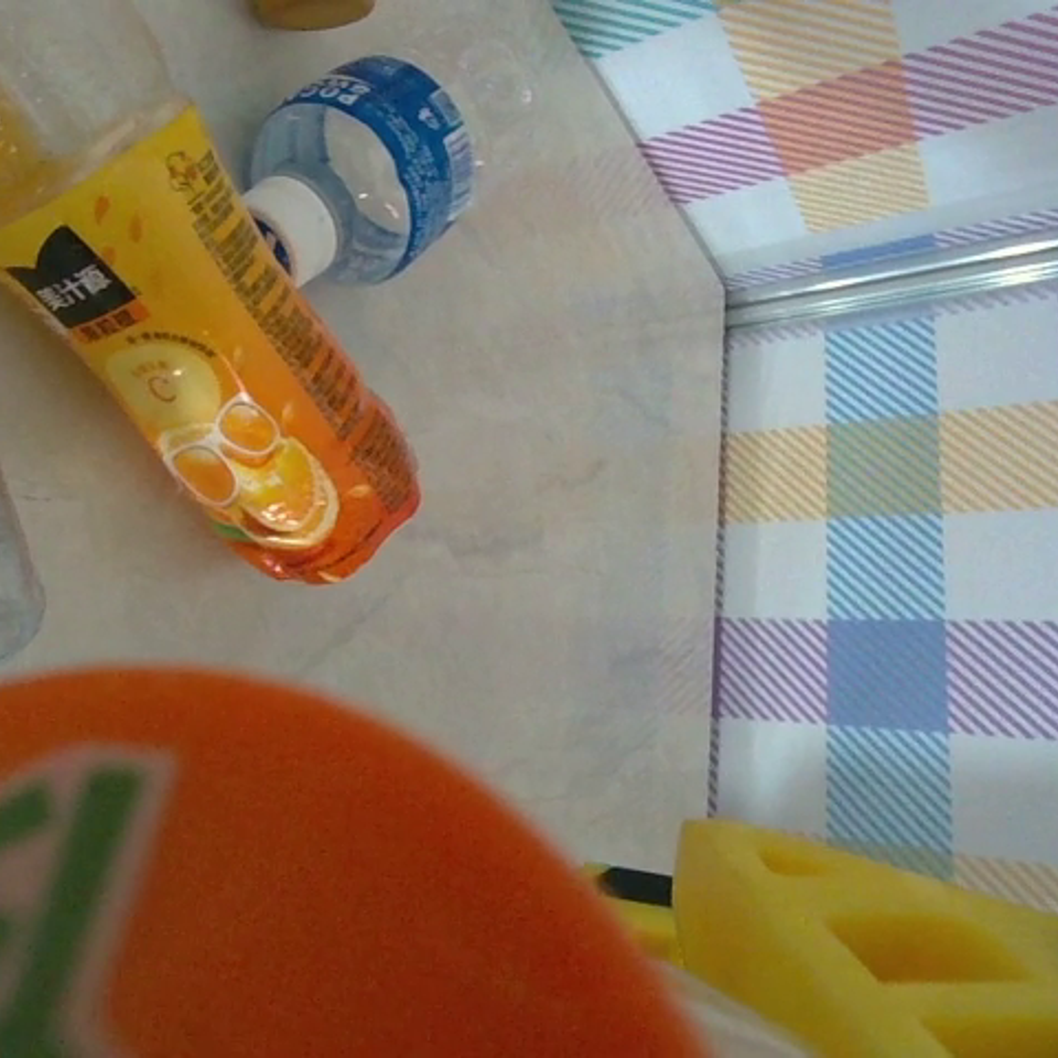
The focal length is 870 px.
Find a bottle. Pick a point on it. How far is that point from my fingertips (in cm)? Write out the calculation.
Where the fingertips would meet: at (437, 859), depth ≈ 9.3 cm
Bottle: at (38, 122), depth ≈ 18.0 cm
Forward = object depth - fingertip depth = 18.0 - 9.3 = 8.7 cm
Right of the fingertips ≈ -8.3 cm
Down from the fingertips ≈ -12.1 cm
Total distance = √(forward² + right² + down²) = √(8.7² + (-8.3)² + (-12.1)²) = 17.1 cm
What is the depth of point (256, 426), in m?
0.219
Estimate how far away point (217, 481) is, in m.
0.228
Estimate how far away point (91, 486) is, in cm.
23.8
